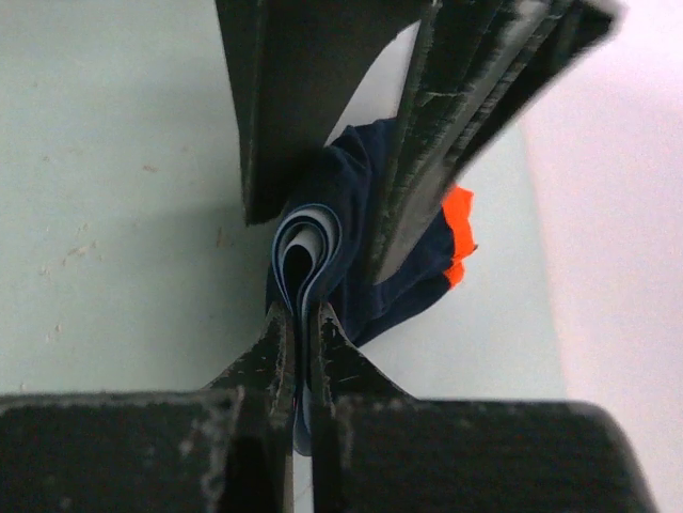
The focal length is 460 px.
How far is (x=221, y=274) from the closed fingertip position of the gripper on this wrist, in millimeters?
49

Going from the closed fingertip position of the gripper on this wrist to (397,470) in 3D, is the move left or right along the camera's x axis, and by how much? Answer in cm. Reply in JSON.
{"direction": "right", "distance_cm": 1.6}

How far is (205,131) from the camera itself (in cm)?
18.1

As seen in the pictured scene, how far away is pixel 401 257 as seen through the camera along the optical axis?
0.128 metres

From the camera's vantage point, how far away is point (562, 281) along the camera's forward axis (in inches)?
21.62

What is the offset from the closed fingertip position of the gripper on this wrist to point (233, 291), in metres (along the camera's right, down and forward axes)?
(-0.032, -0.004, 0.035)

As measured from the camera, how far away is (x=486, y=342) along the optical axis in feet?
1.290

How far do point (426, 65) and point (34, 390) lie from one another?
0.436 ft

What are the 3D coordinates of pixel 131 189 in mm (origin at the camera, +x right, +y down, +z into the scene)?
(-72, -23, 153)

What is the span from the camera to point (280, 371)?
8.8 cm

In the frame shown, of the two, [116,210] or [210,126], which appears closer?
[116,210]

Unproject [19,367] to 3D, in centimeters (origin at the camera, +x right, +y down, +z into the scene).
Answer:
(-9.0, 3.1, 12.0)

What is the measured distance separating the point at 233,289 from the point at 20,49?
106 millimetres

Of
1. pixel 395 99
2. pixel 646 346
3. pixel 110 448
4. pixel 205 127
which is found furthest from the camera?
pixel 646 346

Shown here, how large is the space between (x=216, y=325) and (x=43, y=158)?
0.271 ft

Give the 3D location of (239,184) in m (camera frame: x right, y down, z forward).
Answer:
(-0.044, -0.031, 0.193)

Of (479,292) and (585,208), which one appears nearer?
(479,292)

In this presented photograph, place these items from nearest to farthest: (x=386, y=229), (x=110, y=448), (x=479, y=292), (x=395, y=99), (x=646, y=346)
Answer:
(x=110, y=448), (x=386, y=229), (x=395, y=99), (x=479, y=292), (x=646, y=346)

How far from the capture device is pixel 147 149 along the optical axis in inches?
6.27

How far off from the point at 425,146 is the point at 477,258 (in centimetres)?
30.7

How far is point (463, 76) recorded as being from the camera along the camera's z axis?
0.097 metres

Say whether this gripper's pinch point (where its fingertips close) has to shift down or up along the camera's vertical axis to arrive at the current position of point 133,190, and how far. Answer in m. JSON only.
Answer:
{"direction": "up", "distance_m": 0.041}

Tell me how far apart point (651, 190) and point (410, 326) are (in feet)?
1.128

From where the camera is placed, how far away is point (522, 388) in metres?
0.451

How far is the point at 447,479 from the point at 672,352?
58.3 cm

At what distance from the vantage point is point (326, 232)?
0.129 metres

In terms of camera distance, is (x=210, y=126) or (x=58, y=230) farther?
(x=210, y=126)
